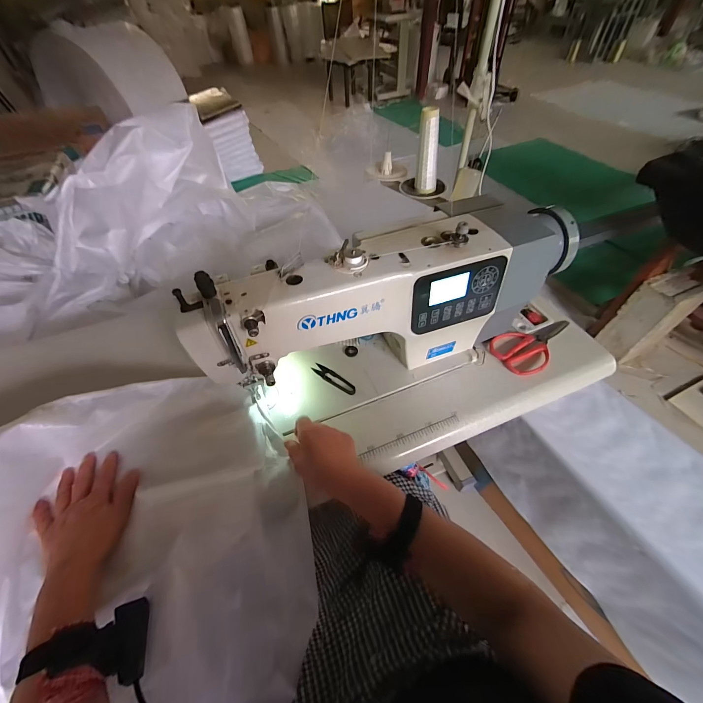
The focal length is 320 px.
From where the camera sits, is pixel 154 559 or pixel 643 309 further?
pixel 643 309

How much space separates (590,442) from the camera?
723 mm

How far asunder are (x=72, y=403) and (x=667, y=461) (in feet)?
3.733

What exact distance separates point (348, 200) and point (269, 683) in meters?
2.590

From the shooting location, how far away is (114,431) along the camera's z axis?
499 millimetres

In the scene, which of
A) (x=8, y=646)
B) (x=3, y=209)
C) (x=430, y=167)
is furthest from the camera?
(x=3, y=209)

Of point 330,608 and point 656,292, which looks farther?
point 656,292

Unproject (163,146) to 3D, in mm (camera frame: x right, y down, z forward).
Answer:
(-602, -654, 1018)

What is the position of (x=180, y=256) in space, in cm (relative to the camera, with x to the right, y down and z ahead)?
(-55.0, -30.7, 102.6)

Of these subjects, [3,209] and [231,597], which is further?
[3,209]

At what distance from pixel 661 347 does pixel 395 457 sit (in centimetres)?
174.4

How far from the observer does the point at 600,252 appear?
5.042 feet

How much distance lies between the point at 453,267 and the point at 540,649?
0.401 metres

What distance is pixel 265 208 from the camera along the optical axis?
137.2cm

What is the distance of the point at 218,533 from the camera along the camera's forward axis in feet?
1.373

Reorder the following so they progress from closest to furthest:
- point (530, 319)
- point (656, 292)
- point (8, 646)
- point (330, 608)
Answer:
1. point (8, 646)
2. point (330, 608)
3. point (530, 319)
4. point (656, 292)

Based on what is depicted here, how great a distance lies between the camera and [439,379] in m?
0.592

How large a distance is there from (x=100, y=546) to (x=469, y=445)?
977 mm

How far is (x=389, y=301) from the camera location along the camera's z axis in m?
0.442

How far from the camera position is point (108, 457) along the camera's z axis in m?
0.496

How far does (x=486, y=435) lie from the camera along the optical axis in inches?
36.72

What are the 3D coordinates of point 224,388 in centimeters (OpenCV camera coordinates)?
(-23.1, 6.8, 58.0)

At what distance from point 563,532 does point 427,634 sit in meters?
0.572
